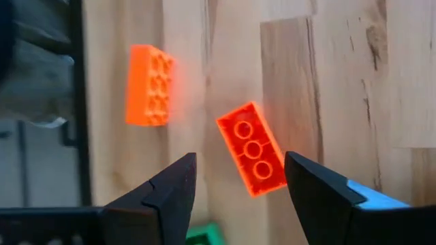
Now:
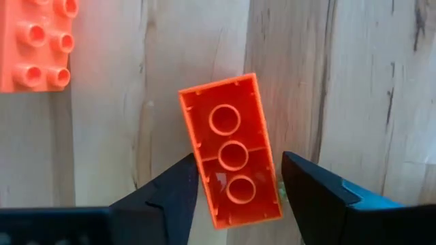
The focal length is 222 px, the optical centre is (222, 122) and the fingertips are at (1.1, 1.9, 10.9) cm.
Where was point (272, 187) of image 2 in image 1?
[280, 165]
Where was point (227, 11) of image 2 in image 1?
[249, 68]
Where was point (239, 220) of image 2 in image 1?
[265, 189]
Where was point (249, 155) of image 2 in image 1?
[262, 148]
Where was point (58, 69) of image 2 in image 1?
[164, 113]
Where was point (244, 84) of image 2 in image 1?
[249, 108]
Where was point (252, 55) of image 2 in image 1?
[267, 90]
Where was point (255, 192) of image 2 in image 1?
[271, 170]
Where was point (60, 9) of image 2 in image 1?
[164, 83]
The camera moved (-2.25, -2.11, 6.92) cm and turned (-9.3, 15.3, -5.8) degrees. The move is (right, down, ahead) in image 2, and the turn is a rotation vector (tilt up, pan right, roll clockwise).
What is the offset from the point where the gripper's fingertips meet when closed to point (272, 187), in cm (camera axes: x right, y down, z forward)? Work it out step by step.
Same point in image 1: (280, 165)
Lens distortion: small
Corrected for the turn = (280, 165) rotated by (9.3, -15.3, 5.8) degrees = (216, 130)
Shift in y = 130 - 187 = -57 px
Pixels from centre = 130 - 122 = 8 px
Depth = (focal length * move down - pixels from centre * move ahead) / shift = (222 * (-2.11) - 8 * 6.92) / (-57) = (-468.42 - 55.36) / (-57) = -523.78 / (-57) = 9.2 cm
Right of the camera = (x - centre x) * depth / focal length = (272 - 222) * 9.2 / 222 = 2.1 cm
Down from the camera = (y - centre y) * depth / focal length = (187 - 122) * 9.2 / 222 = 2.7 cm
Offset = (right, down, depth) - fingertips = (2.1, 2.7, 9.2) - (1.1, 1.9, 10.9) = (1.0, 0.8, -1.7) cm
Would the fingertips close on that exact spot? yes
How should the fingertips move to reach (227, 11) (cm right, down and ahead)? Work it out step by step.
Same point in image 1: (249, 68)
Lens distortion: small
Corrected for the turn = (249, 68) rotated by (9.3, -15.3, 5.8) degrees = (197, 28)
Shift in x = 197 - 227 = -30 px
Pixels from centre = 197 - 222 = -25 px
Depth = (focal length * move right - pixels from centre * move ahead) / shift = (222 * (-2.25) - (-25) * 6.92) / (-30) = (-499.5 - (-173)) / (-30) = -326.5 / (-30) = 10.9 cm
Right of the camera = (x - centre x) * depth / focal length = (227 - 222) * 10.9 / 222 = 0.2 cm
Down from the camera = (y - centre y) * depth / focal length = (11 - 122) * 10.9 / 222 = -5.5 cm
Offset = (right, down, depth) - fingertips = (0.2, -5.5, 10.9) - (1.1, 1.9, 10.9) = (-0.9, -7.4, 0.0) cm
Would the fingertips close on that exact spot? no
